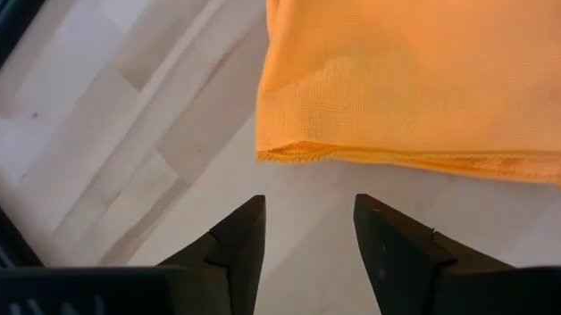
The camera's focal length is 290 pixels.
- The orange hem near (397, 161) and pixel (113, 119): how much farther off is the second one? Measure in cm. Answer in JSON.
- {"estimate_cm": 6.6}
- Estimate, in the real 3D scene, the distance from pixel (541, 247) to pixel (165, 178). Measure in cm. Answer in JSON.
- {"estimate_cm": 27.3}
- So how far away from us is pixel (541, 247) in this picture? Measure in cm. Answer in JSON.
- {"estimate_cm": 17.8}
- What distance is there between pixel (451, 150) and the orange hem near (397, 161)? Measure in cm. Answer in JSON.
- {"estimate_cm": 3.3}
